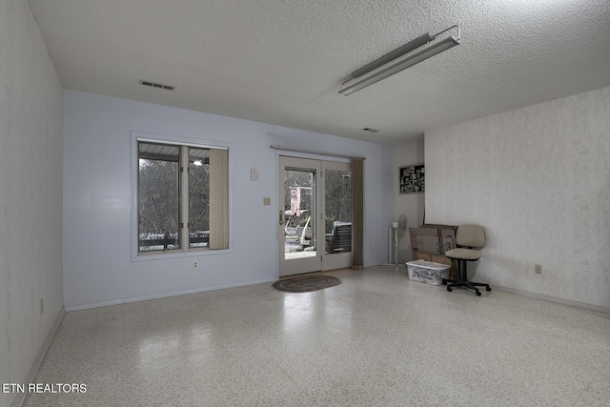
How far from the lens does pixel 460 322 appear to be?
3.27 m

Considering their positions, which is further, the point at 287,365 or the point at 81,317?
the point at 81,317

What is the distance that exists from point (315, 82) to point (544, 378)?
333 cm

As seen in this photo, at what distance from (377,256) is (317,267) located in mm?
1590

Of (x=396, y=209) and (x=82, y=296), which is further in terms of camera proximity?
(x=396, y=209)

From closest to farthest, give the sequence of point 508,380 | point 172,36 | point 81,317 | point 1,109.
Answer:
1. point 1,109
2. point 508,380
3. point 172,36
4. point 81,317

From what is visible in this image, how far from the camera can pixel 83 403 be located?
193cm

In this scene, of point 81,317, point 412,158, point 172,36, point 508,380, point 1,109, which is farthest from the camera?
point 412,158

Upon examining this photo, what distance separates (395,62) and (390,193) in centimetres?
422

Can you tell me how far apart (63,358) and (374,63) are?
3746 millimetres

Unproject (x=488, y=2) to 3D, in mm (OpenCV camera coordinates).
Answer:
(1283, -1407, 2150)

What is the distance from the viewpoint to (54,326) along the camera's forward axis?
9.97 feet

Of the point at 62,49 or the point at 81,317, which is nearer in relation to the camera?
the point at 62,49

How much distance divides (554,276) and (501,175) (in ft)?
5.01

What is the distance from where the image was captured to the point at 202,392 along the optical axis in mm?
2041

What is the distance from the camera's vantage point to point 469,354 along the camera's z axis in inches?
101

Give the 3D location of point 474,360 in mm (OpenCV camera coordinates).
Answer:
(1345, 1250, 2443)

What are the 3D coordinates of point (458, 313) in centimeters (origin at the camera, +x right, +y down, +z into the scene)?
(179, 128, 358)

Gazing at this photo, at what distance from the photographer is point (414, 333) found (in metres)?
3.00

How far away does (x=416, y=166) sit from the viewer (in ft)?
21.3

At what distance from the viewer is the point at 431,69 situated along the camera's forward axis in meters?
3.15

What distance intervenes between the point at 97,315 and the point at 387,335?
3.20 meters

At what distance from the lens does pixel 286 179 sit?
216 inches
